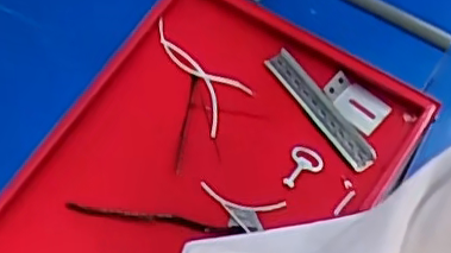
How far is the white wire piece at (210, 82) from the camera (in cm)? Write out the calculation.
Endpoints: (162, 18), (250, 95)
Real size ≈ 16.6 cm
Size in the image = √((250 − 162)² + (95 − 18)²) = 117 px
Focal length ≈ 720 px
Depth = focal length × real size ÷ size in the image = 720 × 16.6 ÷ 117 = 102.2 cm
